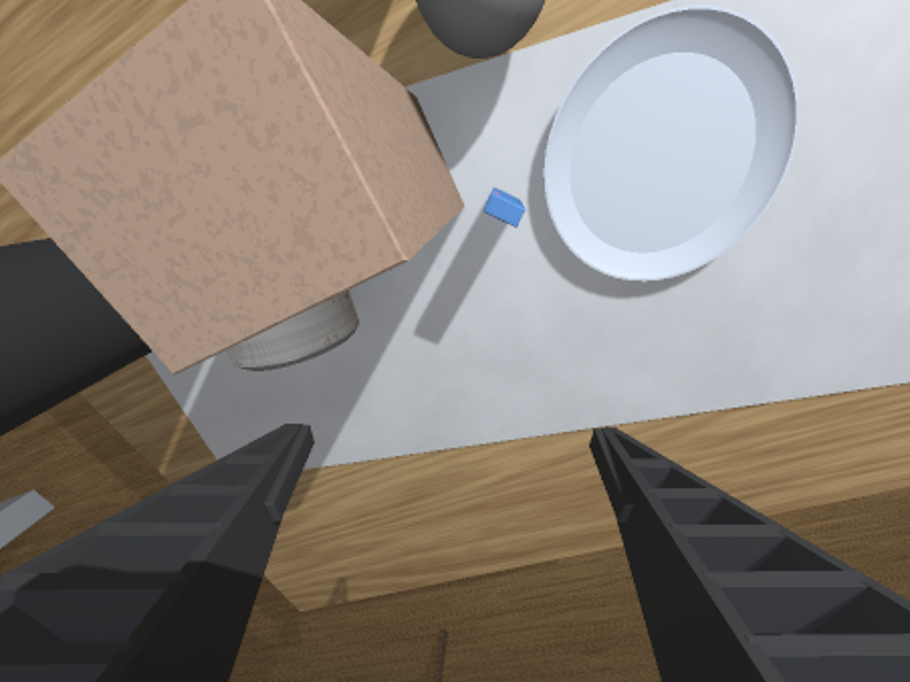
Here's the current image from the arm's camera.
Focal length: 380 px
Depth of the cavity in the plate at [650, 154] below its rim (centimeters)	0.9
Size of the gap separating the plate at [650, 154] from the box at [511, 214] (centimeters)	1.6
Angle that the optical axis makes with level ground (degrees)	66
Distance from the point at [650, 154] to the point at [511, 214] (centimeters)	11.1
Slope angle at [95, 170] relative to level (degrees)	0
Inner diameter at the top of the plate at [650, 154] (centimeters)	13.8
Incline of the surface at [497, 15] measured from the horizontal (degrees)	50
